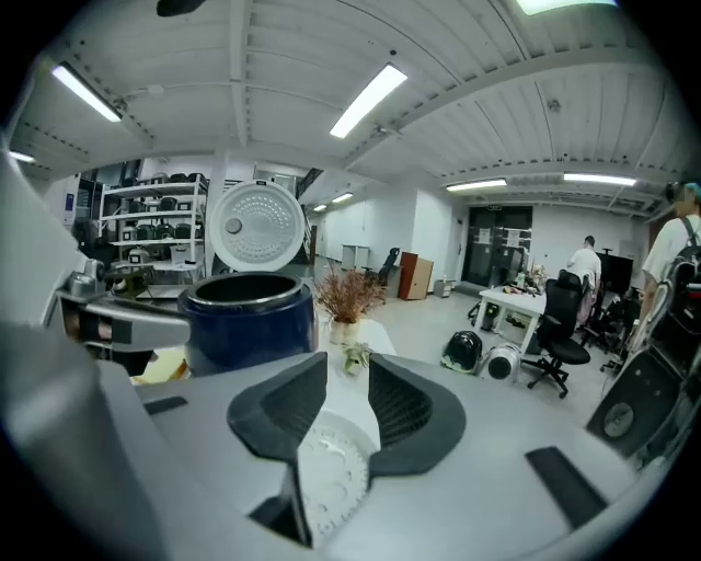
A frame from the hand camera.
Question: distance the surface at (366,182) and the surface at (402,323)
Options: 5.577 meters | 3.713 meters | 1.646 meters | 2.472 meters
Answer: 3.713 meters

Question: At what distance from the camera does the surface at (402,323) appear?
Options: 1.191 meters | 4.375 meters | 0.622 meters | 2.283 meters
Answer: 2.283 meters

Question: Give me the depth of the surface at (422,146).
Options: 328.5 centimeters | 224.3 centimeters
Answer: 224.3 centimeters

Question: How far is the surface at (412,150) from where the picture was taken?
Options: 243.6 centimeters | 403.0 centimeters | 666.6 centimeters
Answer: 243.6 centimeters

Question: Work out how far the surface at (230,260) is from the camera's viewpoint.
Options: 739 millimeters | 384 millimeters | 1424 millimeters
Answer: 384 millimeters

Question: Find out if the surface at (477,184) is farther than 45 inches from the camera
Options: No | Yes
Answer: Yes

